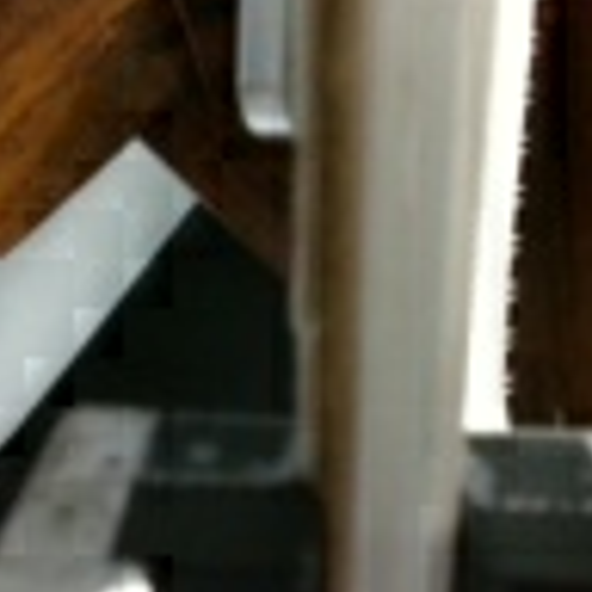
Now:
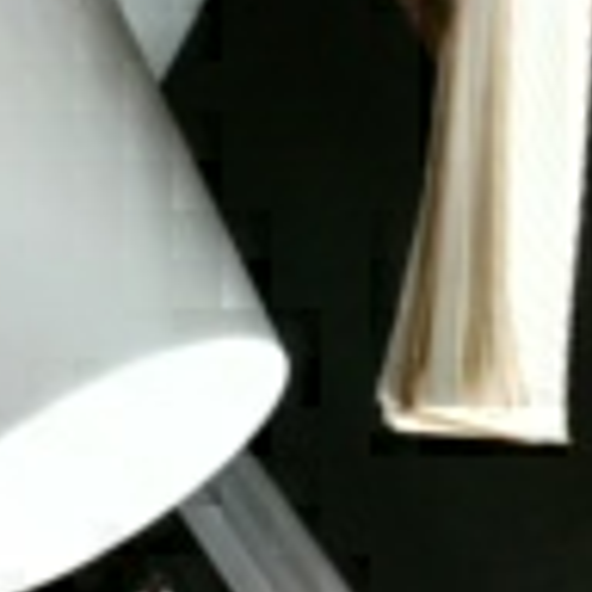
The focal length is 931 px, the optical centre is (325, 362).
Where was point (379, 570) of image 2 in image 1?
out of view
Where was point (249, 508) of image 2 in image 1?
out of view
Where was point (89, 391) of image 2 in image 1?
out of view
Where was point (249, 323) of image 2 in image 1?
out of view
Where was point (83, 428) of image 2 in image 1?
out of view
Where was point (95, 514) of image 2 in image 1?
out of view
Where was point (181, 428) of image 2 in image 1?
out of view
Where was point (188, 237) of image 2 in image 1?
out of view
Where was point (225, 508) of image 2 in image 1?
out of view
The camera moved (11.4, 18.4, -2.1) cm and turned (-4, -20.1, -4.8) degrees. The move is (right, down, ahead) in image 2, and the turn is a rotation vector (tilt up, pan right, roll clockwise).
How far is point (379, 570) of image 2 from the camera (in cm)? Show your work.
In image 1: out of view, so can't triangulate
Depth ≈ 72.2 cm
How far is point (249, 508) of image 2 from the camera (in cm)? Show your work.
In image 1: out of view, so can't triangulate
Depth ≈ 53.0 cm
